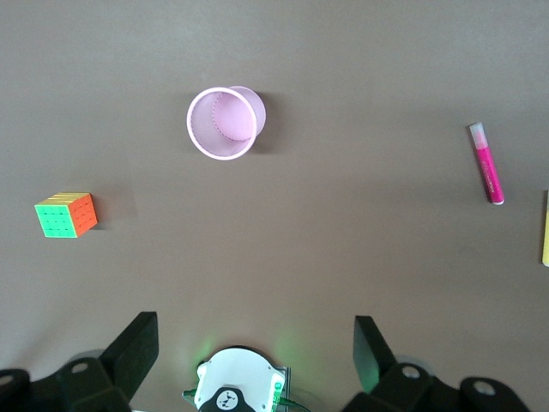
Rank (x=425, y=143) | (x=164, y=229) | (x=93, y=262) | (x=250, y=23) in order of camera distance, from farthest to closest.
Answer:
(x=93, y=262), (x=164, y=229), (x=425, y=143), (x=250, y=23)

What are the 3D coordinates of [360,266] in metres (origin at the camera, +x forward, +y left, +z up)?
(0.578, -0.146, -0.099)

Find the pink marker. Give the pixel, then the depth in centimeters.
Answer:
[485,164], 48.3 centimeters

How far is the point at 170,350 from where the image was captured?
709mm

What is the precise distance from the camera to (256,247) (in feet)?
1.92

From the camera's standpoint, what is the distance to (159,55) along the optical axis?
48.2 cm

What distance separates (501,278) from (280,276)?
37.7 centimetres

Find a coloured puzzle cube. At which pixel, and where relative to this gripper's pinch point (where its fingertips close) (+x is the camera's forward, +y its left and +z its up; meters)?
(66, 215), offset (0.373, 0.332, 0.052)

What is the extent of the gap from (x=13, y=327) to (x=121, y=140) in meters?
0.54

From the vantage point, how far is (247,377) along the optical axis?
2.132 feet

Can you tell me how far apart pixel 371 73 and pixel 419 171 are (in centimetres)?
16.3

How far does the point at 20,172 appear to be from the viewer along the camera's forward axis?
22.87 inches

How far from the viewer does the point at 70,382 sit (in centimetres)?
9.9

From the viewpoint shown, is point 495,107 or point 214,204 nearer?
point 495,107

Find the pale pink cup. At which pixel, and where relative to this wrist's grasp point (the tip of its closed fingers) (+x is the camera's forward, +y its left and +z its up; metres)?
(226, 123), offset (0.340, 0.067, 0.193)

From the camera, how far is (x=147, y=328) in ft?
0.46

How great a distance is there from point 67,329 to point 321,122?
27.21 inches

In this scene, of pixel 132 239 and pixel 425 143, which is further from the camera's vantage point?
pixel 132 239

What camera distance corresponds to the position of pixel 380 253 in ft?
1.85

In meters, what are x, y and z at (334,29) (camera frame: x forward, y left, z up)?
(0.444, -0.078, 0.242)
